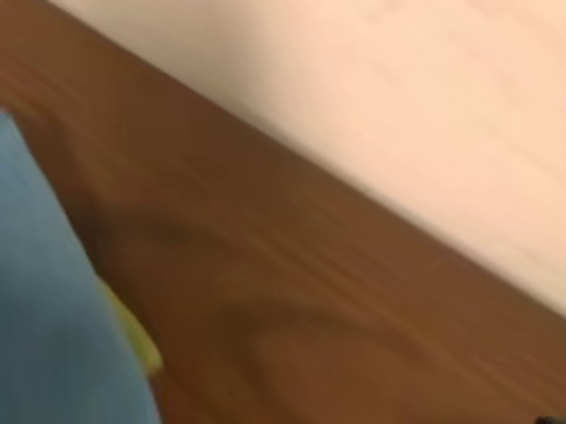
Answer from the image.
### What is the depth separation between pixel <418, 31> and pixel <488, 324>, the farther of the two?
Something like 3.3 in.

### What is the depth separation between pixel <519, 41> and pixel <448, 357>, the farther of the two?
Something like 2.7 in.

### Could you estimate how far pixel <301, 354> is from the camera?
Pixel <301, 354> sits about 15.3 in away.

### Is pixel <210, 31> less than 30 in from the camera?
Yes.

### Please report the distance between the lens and pixel <301, 296>.
Maybe 15.7 in.

